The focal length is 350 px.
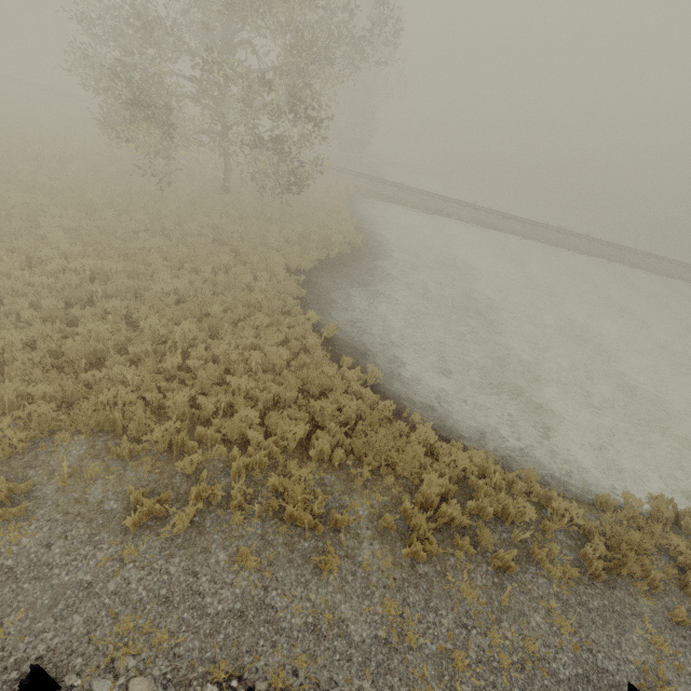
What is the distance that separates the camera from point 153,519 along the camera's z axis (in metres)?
5.28

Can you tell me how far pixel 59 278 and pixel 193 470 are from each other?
7.06m

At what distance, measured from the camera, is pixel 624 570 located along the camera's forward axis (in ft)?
19.5

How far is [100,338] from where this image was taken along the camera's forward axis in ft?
25.9

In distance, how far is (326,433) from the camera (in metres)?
7.50

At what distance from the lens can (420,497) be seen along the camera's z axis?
636cm

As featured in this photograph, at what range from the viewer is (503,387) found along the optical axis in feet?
36.8

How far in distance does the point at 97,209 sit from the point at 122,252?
3.55 m

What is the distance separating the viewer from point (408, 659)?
183 inches

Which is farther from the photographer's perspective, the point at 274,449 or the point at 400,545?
the point at 274,449

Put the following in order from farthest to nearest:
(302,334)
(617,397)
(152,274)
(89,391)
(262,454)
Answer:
(617,397)
(152,274)
(302,334)
(89,391)
(262,454)

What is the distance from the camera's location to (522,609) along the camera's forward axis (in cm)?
549

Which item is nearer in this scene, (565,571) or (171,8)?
(565,571)

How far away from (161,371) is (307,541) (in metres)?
5.04

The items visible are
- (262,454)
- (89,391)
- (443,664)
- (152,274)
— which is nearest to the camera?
(443,664)

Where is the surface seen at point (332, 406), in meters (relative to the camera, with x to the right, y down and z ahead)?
(-0.30, 1.34, 7.59)

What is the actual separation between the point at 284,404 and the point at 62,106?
3321 cm

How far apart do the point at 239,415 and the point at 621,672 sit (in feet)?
24.0

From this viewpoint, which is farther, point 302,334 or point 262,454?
point 302,334

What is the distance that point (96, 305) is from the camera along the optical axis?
9297mm

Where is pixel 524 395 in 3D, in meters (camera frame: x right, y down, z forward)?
(5.75, 1.62, 11.12)

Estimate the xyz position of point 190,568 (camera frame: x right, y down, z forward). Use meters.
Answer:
(-2.19, 3.15, 4.89)
